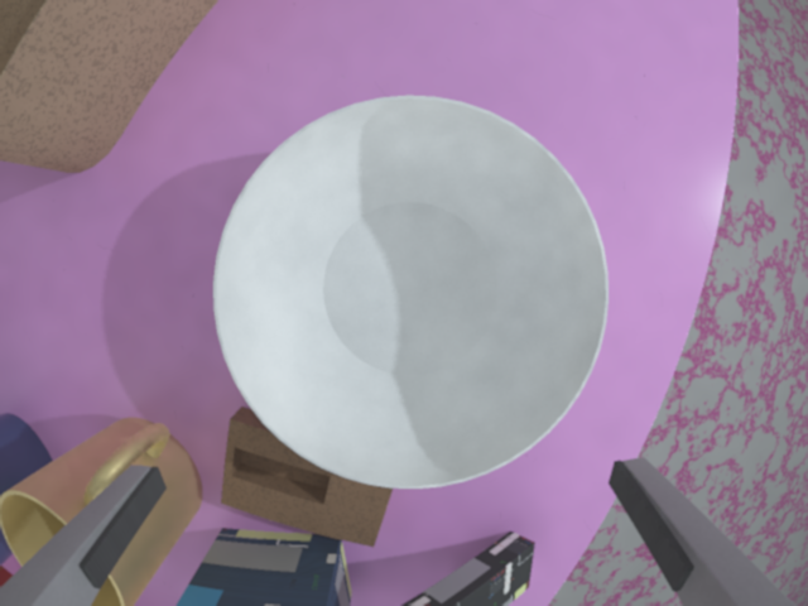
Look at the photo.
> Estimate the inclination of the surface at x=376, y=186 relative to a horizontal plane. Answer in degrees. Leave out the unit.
29
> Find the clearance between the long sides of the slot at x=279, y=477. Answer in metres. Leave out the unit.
0.020
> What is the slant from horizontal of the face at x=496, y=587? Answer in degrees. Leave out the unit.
39
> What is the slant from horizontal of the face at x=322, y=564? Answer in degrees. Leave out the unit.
90
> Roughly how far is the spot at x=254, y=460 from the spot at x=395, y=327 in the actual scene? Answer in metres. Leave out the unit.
0.117
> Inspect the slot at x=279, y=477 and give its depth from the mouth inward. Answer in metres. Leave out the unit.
0.016
